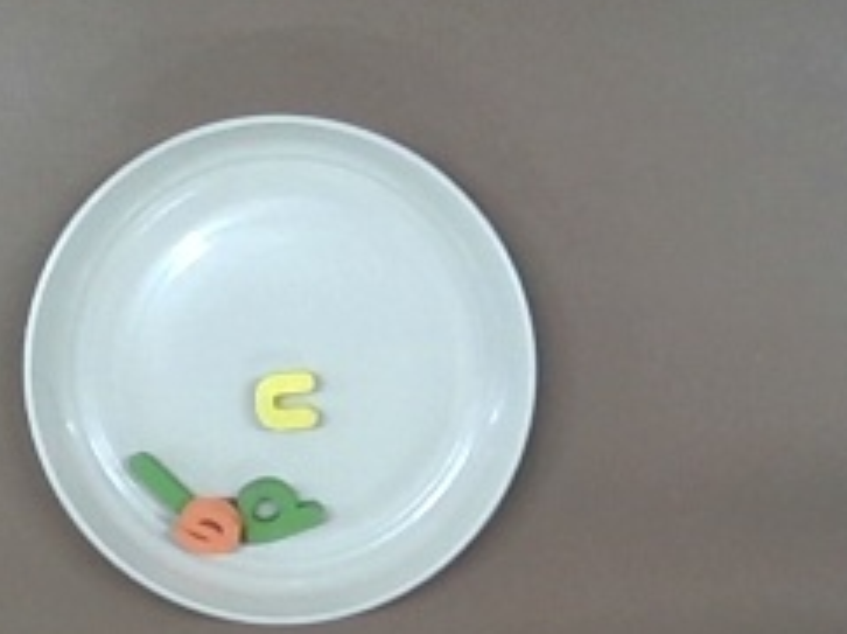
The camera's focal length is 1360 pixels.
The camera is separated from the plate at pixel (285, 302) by 543 mm.
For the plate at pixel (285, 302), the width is 197 mm.
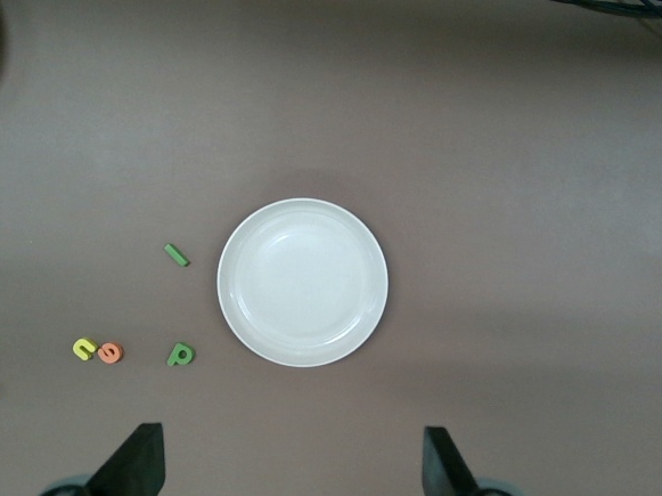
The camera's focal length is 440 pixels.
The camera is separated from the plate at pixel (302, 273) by 532 mm.
